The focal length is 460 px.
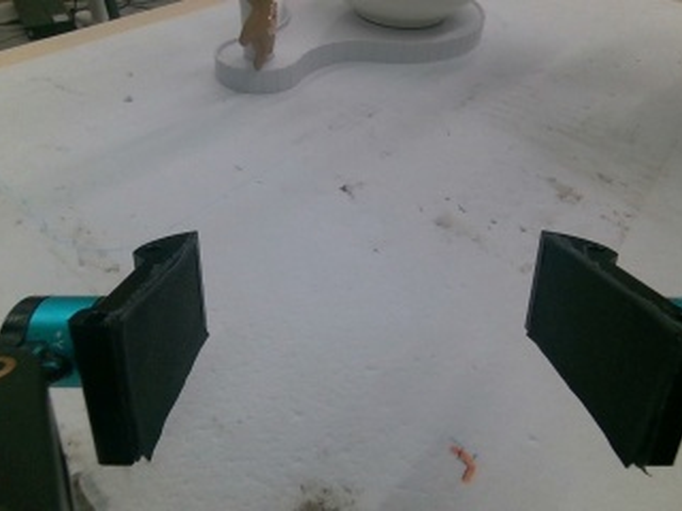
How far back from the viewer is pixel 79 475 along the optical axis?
133 millimetres

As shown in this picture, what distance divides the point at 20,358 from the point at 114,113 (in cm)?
24.5

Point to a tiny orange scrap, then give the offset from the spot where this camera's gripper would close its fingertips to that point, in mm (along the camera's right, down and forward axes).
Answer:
(463,460), offset (33, 57, 33)

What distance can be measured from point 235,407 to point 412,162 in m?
0.164

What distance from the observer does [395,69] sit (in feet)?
1.111

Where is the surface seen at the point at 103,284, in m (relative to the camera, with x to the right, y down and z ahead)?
(-0.096, 0.012, 0.182)

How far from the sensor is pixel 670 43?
421 millimetres

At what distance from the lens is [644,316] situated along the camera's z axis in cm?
7.4

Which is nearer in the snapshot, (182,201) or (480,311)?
(480,311)

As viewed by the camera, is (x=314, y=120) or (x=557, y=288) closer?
(x=557, y=288)

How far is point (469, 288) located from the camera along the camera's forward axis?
0.196 m

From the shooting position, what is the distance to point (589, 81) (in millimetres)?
351

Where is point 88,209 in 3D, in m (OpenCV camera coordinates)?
(-0.118, -0.021, 0.211)

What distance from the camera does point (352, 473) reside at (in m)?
0.141

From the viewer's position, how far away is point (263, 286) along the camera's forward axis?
18.9 centimetres

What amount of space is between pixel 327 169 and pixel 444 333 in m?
0.112

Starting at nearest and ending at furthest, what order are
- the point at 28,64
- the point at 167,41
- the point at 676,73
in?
the point at 28,64 < the point at 167,41 < the point at 676,73

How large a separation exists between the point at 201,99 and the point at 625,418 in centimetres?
28.1
